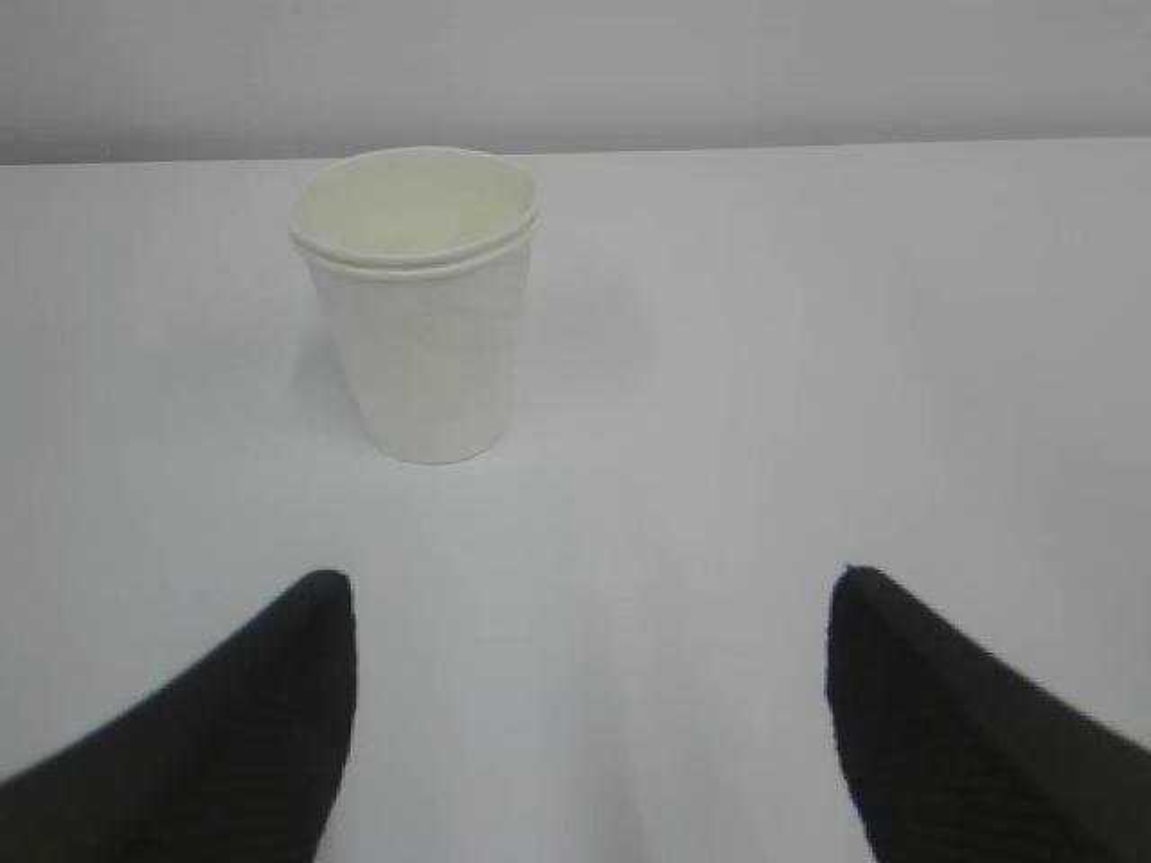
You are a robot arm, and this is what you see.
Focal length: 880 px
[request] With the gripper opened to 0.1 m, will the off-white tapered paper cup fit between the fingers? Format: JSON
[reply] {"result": true}
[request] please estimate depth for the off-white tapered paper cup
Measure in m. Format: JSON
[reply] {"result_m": 0.247}
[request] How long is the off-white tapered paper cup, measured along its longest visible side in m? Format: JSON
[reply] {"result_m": 0.100}
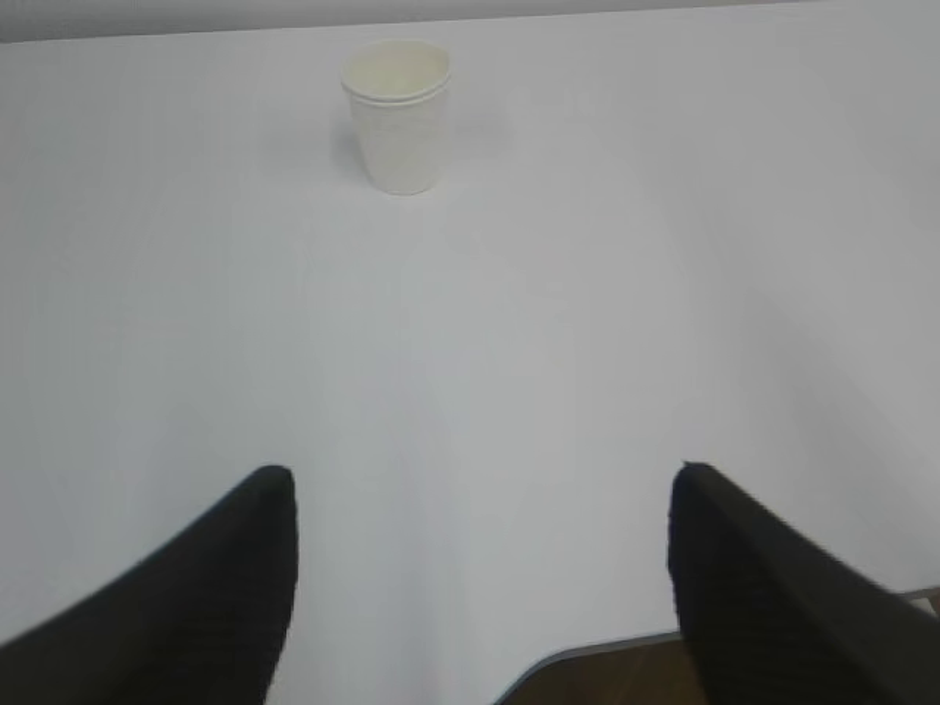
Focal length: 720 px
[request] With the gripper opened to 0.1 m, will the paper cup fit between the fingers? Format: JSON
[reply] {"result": true}
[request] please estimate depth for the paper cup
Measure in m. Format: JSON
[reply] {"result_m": 0.466}
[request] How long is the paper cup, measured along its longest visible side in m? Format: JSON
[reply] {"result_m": 0.103}
